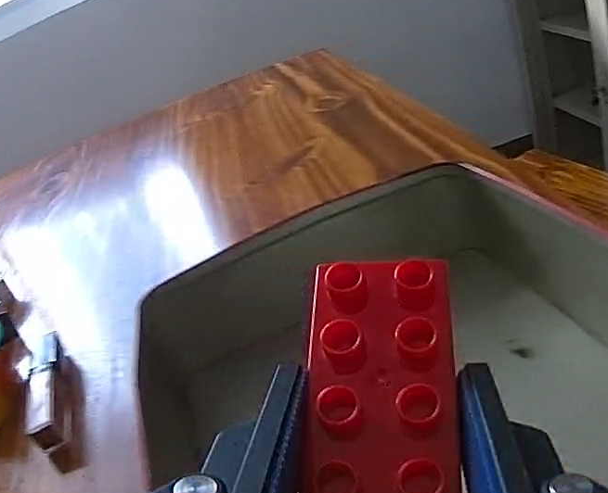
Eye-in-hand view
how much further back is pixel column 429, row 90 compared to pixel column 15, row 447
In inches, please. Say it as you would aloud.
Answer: Forty-eight inches.
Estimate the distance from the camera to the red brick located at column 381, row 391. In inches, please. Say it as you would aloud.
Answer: Four inches.
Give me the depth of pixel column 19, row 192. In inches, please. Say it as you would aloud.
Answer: Thirty inches.
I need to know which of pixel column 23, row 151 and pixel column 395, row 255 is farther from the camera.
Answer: Pixel column 23, row 151.
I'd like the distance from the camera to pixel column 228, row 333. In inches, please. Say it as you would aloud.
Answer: Eleven inches.
